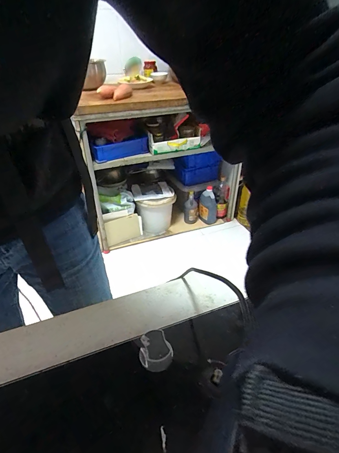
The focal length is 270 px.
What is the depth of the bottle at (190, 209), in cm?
181.6
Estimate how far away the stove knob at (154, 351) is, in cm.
30.0
